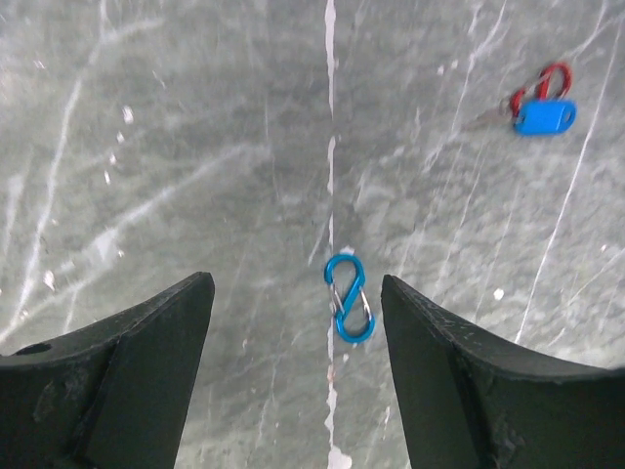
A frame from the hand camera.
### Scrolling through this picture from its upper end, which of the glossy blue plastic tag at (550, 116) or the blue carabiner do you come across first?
the glossy blue plastic tag

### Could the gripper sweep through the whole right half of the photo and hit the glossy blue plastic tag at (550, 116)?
yes

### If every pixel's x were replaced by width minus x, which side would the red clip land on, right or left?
left

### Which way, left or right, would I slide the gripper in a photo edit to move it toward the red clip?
right

